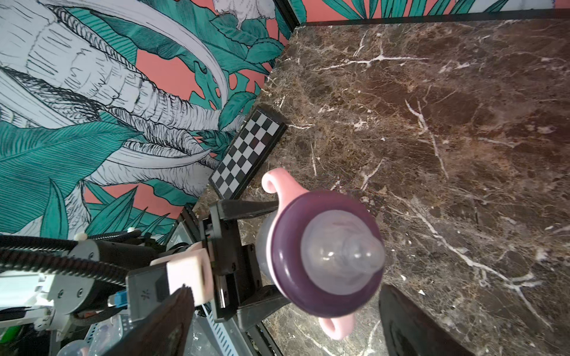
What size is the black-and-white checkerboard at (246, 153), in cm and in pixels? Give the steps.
Actual size ≈ 28.0 cm
Edges: (218, 194), (274, 113)
Apparent size = sqrt((274 - 218)^2 + (194 - 113)^2) = 98 px
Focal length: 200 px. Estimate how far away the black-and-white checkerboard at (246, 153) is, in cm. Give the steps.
Depth = focal length * actual size / apparent size = 200 * 28.0 / 98 = 57.1 cm
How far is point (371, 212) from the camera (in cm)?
38.0
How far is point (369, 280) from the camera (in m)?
0.10
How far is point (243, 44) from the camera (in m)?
0.65
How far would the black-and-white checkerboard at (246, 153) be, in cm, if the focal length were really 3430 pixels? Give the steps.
Depth = focal length * actual size / apparent size = 3430 * 28.0 / 98 = 980.0 cm
